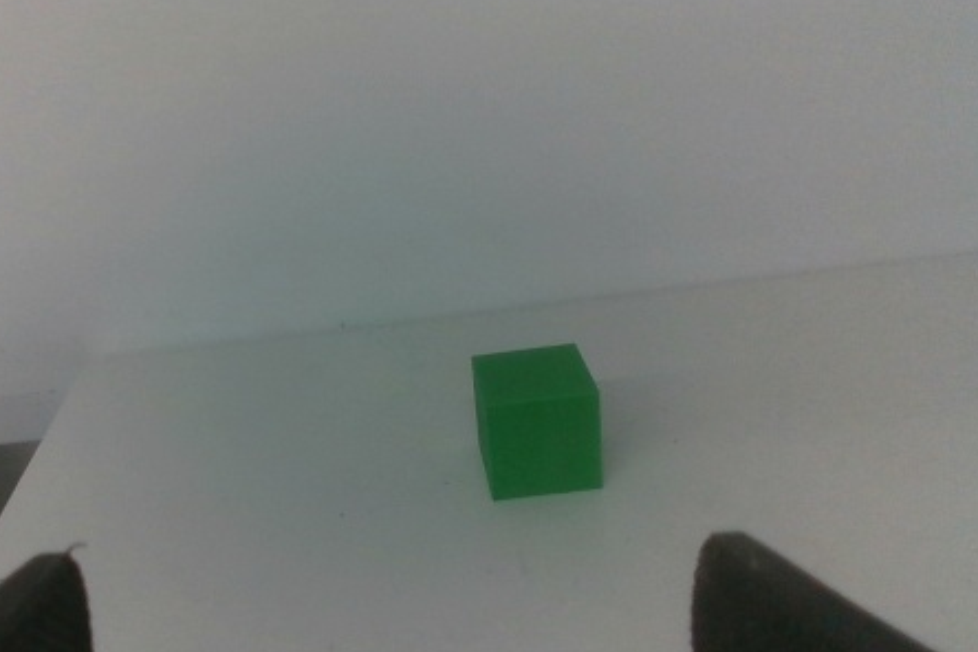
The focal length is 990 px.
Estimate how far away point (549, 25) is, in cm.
57.7
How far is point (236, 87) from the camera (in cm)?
59.4
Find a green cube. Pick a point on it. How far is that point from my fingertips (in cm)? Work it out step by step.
Where the fingertips would meet: at (399, 606), depth ≈ 11.9 cm
Green cube: at (536, 386), depth ≈ 45.1 cm
Ahead = object depth - fingertip depth = 45.1 - 11.9 = 33.2 cm
Right of the fingertips ≈ 7.3 cm
Down from the fingertips ≈ -2.0 cm
Straight-line distance = sqrt(ahead^2 + right^2 + down^2) = sqrt(33.2^2 + 7.3^2 + (-2.0)^2) = 34.1 cm
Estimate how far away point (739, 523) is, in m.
0.42
